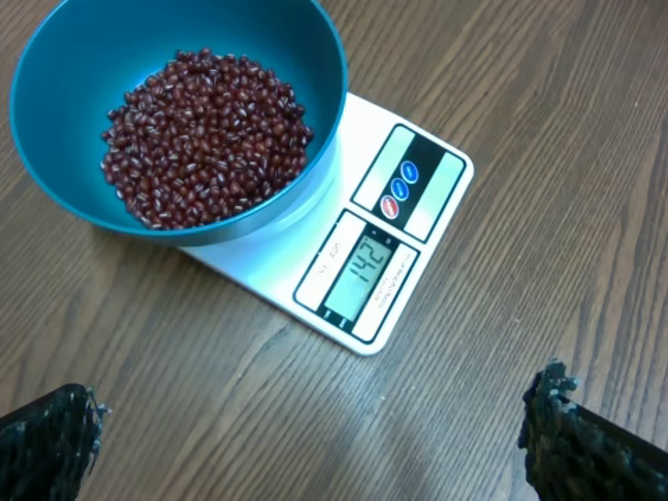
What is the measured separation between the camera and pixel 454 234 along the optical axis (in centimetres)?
30.7

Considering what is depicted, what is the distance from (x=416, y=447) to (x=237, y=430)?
106mm

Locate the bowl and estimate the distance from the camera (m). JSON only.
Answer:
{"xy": [56, 153], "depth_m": 0.232}

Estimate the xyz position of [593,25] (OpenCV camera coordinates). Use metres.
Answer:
(0.207, -0.179, 0.366)

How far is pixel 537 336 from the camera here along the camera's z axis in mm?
286

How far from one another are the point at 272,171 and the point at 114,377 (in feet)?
0.523

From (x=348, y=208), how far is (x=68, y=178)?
15.9 cm

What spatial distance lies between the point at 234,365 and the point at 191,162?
0.125 metres

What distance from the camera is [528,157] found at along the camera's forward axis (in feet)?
1.072

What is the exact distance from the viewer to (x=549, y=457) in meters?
0.090

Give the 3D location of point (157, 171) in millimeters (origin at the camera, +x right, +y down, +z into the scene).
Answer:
(-102, -46, 258)

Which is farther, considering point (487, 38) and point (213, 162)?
point (487, 38)

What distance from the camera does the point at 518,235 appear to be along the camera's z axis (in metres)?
0.308

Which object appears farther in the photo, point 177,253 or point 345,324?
point 177,253

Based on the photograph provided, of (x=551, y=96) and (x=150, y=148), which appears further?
(x=551, y=96)

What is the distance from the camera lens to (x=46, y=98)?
9.19 inches

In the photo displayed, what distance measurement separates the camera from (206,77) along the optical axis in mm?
275

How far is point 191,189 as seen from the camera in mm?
254

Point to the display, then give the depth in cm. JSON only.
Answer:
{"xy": [356, 265], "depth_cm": 27.9}

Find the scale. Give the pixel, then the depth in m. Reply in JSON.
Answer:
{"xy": [418, 176], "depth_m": 0.299}
